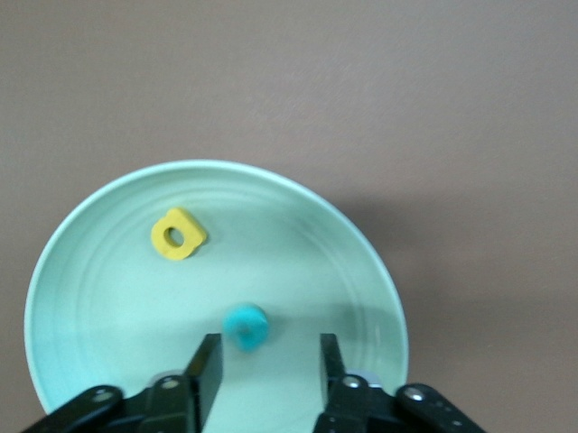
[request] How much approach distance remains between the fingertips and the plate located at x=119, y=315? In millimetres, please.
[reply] Along where the gripper points, the separation between its tips and the plate is 34 mm.
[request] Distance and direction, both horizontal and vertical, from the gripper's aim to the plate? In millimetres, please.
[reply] Getting the TCP in line with the plate takes 88 mm to the left and 5 mm up.
